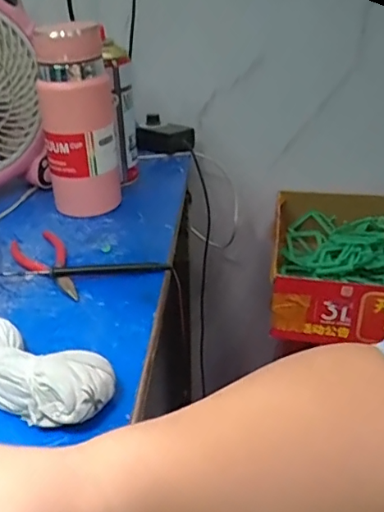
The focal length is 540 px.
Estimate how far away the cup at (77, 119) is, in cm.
60.0
